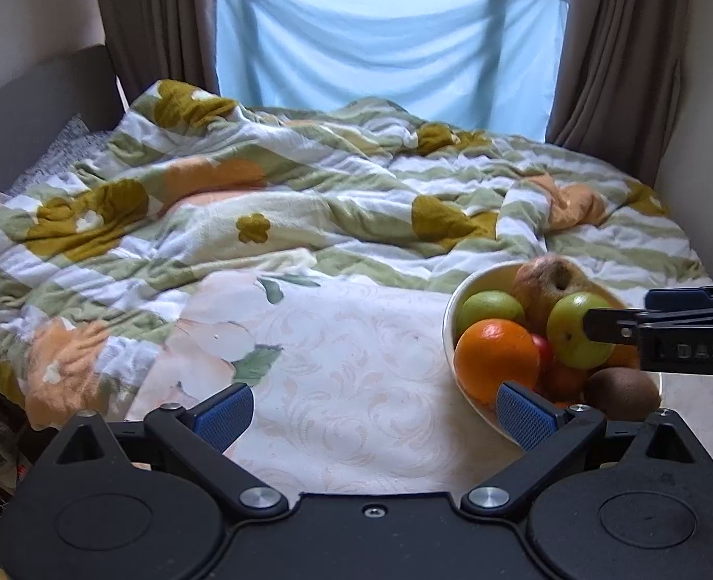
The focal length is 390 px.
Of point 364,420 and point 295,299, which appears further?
point 295,299

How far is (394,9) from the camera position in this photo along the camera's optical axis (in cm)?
111.1

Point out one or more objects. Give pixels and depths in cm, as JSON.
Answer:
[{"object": "messy striped blanket", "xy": [281, 205], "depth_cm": 71.7}, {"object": "kiwi", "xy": [621, 392], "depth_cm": 21.8}, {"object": "bed", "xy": [343, 351], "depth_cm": 30.7}, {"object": "bowl", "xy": [455, 299], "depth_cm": 30.1}]

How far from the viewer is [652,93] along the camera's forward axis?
92.9 centimetres

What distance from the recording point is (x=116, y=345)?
0.525 meters

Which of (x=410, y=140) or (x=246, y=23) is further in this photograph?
(x=246, y=23)

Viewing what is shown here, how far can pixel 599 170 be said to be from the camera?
38.94 inches

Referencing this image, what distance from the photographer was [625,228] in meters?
0.765

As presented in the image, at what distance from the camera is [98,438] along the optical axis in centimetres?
7.3

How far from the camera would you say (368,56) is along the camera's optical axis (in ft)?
4.090

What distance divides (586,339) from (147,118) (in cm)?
109.8

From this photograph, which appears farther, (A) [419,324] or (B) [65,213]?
(B) [65,213]

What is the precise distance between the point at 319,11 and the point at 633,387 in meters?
1.468

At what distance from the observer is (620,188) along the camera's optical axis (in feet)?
2.874

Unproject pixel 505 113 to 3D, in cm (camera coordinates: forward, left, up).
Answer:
(131.4, -56.8, 68.7)

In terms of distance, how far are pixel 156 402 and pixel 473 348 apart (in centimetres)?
23.4

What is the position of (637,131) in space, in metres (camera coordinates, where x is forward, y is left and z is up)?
(1.057, -1.018, 0.590)

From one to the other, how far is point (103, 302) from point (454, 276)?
2.024 ft
